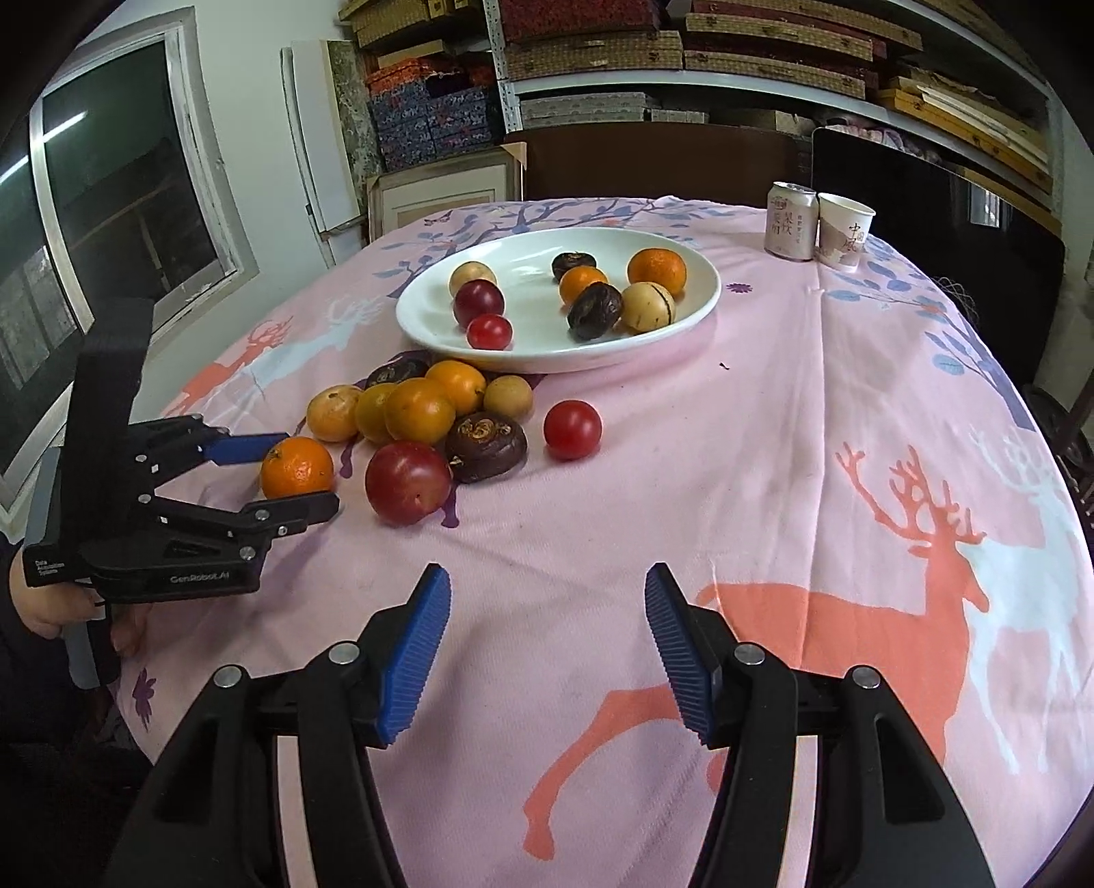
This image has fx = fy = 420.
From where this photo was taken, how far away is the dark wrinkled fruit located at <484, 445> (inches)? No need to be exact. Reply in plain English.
Looking through the camera, the dark wrinkled fruit located at <484, 445> is about 8in away.
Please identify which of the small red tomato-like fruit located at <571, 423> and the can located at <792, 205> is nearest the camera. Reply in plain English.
Looking at the small red tomato-like fruit located at <571, 423> and the can located at <792, 205>, what sits nearer the lens is the small red tomato-like fruit.
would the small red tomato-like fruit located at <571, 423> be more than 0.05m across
No
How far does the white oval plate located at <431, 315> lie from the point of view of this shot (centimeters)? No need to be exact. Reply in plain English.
From the viewpoint of this photo, the white oval plate located at <431, 315> is 33cm away.
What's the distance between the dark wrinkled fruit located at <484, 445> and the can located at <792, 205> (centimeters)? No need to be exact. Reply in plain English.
distance from the dark wrinkled fruit located at <484, 445> to the can located at <792, 205> is roughly 44cm
